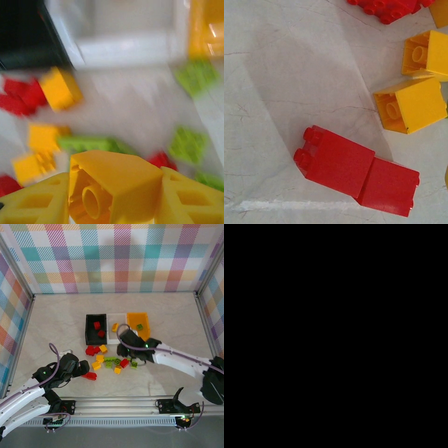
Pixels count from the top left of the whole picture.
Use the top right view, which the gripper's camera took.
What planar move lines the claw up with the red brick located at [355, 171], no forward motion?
The in-plane displacement between the gripper axis and the red brick located at [355, 171] amounts to 1.9 cm to the right and 4.5 cm down.
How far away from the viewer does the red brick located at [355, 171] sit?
Measured from the camera, the red brick located at [355, 171] is 15.0 cm away.
